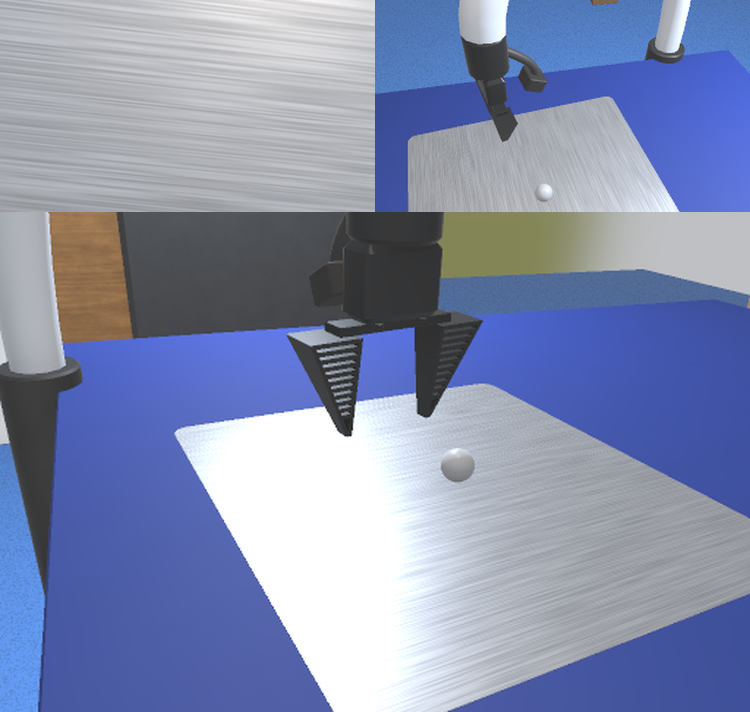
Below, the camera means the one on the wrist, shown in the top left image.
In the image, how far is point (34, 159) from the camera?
188 millimetres

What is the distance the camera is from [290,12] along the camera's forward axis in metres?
0.156

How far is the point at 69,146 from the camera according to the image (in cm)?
18.4

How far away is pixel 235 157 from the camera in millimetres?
179

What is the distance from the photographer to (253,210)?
18.8 cm

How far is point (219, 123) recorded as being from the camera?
0.174m

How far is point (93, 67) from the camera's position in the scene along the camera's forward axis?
0.170 m

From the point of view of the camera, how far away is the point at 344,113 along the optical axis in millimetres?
168

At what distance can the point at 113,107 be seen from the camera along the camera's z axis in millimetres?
176
